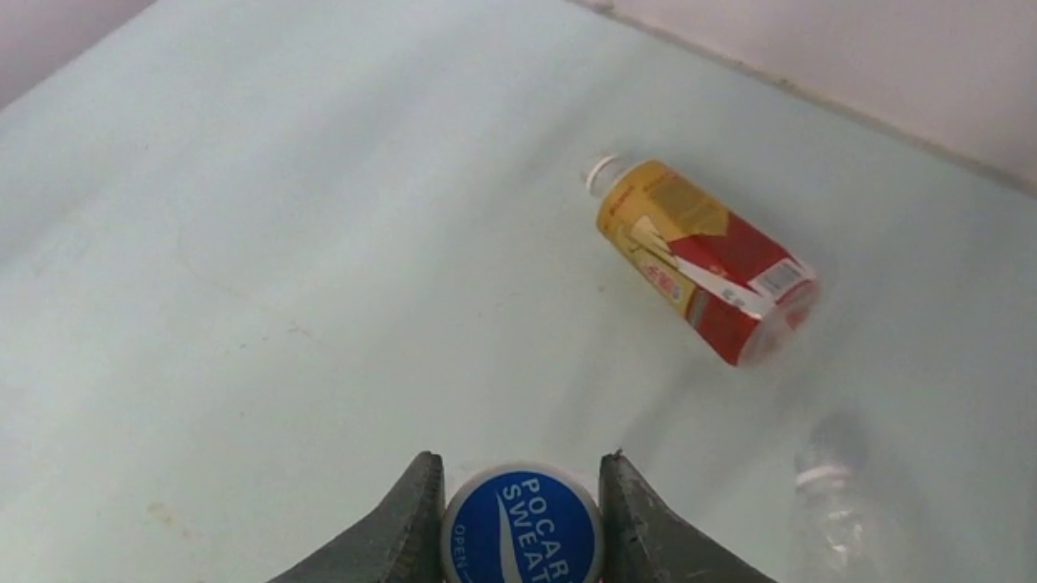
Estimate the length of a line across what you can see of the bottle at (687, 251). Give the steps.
True size ≈ 6.5 cm
Edges: (654, 285), (730, 211)
Size in pixels = √((730 - 654)² + (285 - 211)²) = 106 px
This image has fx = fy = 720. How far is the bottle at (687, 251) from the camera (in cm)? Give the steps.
Distance = focal length · true size / size in pixels = 720 · 6.5 / 106 = 44.2 cm
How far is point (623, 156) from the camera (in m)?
0.555
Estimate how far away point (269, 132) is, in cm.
58.0
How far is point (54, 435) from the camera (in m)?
0.460
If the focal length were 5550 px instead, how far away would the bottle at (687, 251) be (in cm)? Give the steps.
Distance = focal length · true size / size in pixels = 5550 · 6.5 / 106 = 340.3 cm
